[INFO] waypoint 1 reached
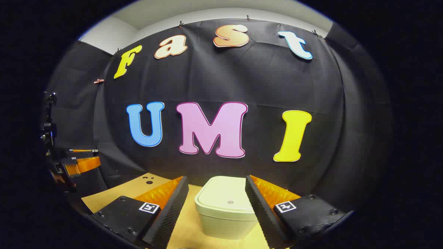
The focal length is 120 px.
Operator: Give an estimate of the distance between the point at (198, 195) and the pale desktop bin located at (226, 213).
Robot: About 0.104 m.
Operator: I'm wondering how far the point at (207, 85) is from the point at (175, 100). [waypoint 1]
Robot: About 0.190 m.
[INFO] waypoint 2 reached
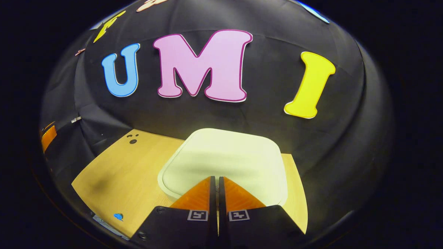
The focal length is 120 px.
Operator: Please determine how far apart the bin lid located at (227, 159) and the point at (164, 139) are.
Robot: About 0.566 m.
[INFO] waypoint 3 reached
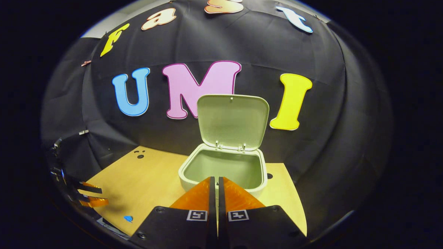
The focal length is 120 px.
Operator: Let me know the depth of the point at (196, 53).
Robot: About 0.413 m.
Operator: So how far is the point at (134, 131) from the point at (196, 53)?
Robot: About 0.677 m.
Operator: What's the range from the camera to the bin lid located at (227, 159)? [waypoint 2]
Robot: About 0.208 m.
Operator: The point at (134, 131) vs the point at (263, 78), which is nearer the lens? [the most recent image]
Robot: The point at (263, 78).
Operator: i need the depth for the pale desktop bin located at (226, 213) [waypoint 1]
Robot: About 0.214 m.
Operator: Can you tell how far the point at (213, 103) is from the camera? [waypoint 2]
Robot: About 0.433 m.
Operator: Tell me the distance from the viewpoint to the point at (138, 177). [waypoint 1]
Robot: About 0.672 m.
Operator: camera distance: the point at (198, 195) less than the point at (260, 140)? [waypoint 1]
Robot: Yes.
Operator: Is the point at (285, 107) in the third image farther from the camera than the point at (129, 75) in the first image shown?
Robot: No.
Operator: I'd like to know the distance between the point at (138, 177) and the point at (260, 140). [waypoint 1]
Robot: About 0.926 m.
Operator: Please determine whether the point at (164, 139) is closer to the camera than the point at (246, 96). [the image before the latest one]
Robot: No.
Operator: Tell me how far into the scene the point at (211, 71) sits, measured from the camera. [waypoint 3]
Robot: About 0.440 m.
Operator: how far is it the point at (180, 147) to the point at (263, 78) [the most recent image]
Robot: About 0.606 m.
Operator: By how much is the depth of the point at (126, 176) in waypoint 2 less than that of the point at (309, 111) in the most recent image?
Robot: 0.095 m.
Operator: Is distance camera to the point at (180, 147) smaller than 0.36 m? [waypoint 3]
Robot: No.
